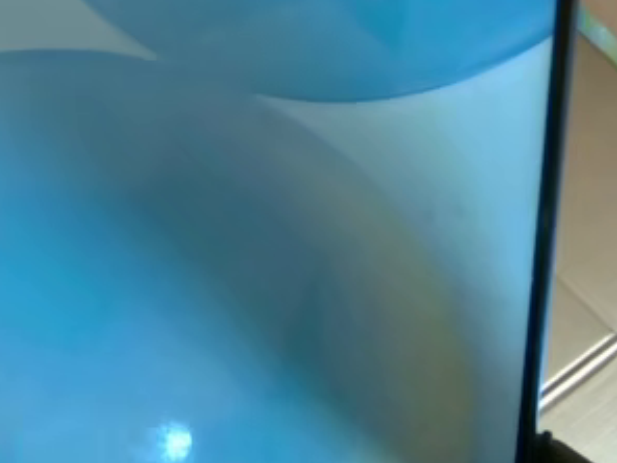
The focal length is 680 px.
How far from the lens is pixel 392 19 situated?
6.7cm

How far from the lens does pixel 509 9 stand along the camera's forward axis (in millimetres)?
68

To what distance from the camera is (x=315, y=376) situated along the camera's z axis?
0.08 meters

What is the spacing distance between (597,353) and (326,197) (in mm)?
899

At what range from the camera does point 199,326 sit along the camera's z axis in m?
0.08

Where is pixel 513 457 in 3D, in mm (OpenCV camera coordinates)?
(24, 27, 84)

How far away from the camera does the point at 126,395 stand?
0.257 feet

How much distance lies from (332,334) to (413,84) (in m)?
0.03

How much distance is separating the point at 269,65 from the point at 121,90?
15 mm

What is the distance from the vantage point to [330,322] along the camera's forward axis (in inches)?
3.04

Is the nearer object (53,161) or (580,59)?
(53,161)

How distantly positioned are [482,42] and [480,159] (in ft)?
0.04

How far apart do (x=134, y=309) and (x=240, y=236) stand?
1.5 cm

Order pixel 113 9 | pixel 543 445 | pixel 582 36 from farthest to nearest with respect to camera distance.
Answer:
1. pixel 582 36
2. pixel 543 445
3. pixel 113 9

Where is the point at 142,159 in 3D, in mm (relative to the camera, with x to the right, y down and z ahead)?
(-17, -8, 70)

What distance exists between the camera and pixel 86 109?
0.220 ft

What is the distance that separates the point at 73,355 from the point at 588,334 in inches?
35.29

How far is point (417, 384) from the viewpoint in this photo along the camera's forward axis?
80 millimetres

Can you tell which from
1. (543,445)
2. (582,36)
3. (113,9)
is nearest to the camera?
(113,9)

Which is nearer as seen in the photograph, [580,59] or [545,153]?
[545,153]

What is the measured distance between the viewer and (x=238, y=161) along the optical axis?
71 mm

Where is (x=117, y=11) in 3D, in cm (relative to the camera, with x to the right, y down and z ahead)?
(-1.9, -2.1, 6.4)

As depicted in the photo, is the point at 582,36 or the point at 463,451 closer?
the point at 463,451
